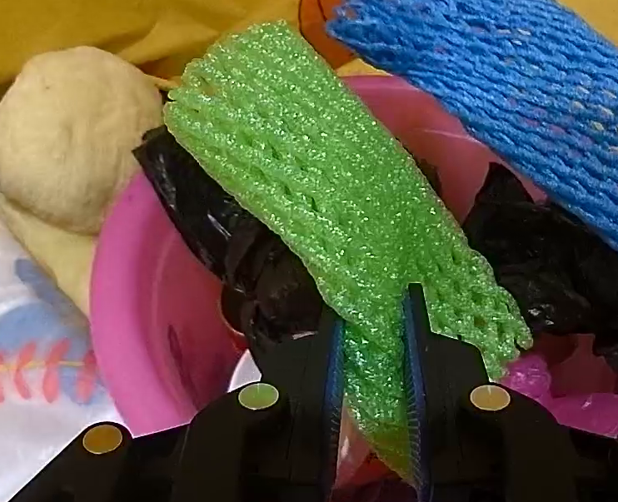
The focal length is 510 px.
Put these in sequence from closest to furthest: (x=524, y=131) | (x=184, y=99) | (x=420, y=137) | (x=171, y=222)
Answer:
1. (x=184, y=99)
2. (x=524, y=131)
3. (x=171, y=222)
4. (x=420, y=137)

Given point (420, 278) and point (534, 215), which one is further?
point (534, 215)

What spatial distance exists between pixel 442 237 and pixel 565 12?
0.294 feet

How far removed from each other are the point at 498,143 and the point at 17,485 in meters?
0.223

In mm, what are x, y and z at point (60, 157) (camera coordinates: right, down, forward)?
(-161, -54, 294)

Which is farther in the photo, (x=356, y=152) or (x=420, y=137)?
(x=420, y=137)

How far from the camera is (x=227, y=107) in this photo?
0.108m

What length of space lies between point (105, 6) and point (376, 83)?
29.1 cm

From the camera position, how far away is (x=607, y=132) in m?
0.120

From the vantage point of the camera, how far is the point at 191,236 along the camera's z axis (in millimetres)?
197

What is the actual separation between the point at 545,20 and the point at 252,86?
0.318ft

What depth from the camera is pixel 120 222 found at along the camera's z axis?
17.9 cm

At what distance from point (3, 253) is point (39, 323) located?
57 millimetres

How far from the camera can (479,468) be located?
69 millimetres

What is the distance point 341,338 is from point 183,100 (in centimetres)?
6.2

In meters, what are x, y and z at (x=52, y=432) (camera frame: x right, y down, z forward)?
(-0.111, 0.080, 0.188)

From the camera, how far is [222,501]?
6.1 centimetres

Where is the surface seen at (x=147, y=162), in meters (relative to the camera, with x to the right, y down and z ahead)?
(-0.063, -0.033, 0.189)

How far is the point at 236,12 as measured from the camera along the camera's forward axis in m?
0.445

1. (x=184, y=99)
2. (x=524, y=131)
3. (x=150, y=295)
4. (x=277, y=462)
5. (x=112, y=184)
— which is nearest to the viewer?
(x=277, y=462)

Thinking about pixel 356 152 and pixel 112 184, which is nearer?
pixel 356 152

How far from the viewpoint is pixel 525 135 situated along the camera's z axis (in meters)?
0.130

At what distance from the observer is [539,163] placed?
12.8 centimetres
